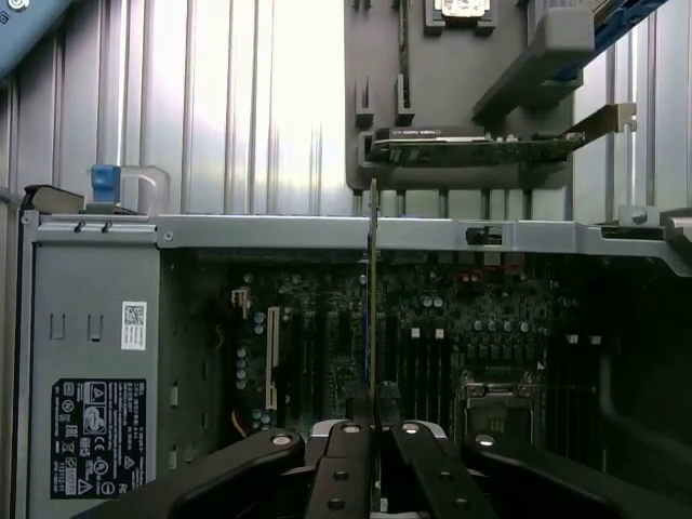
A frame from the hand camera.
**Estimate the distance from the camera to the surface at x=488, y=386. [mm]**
Its depth is about 368 mm.

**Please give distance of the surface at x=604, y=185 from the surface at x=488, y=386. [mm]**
I get 220 mm.

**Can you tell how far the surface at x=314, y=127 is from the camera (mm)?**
Roughly 390 mm from the viewpoint.

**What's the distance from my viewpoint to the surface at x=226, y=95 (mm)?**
Close to 390 mm.

